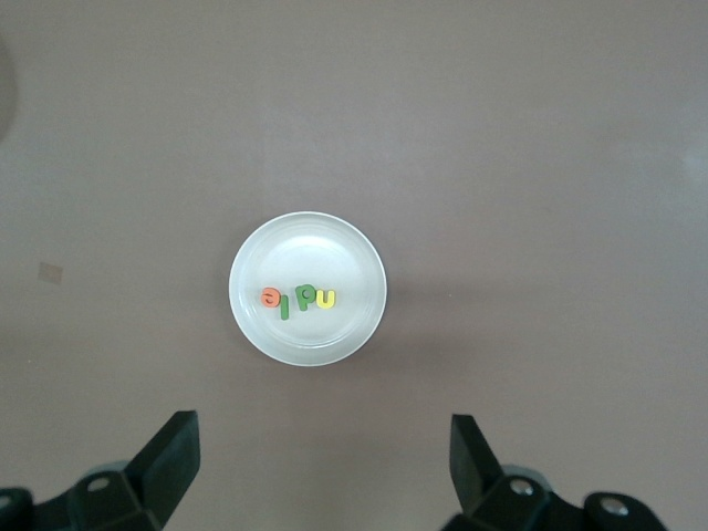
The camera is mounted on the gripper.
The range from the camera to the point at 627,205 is 0.555 m.
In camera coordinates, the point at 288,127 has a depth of 0.539 m.
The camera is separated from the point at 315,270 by 0.557 m.
